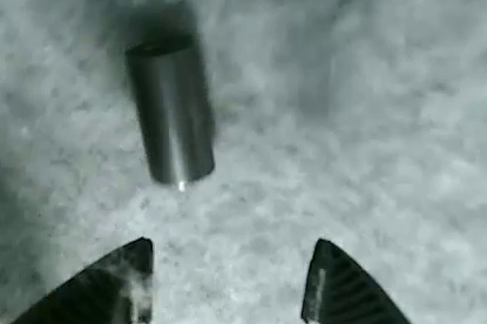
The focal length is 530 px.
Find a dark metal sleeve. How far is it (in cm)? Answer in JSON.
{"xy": [169, 109], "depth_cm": 13.4}
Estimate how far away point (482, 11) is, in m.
0.13
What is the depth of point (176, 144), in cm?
13.8
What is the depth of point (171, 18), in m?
0.13
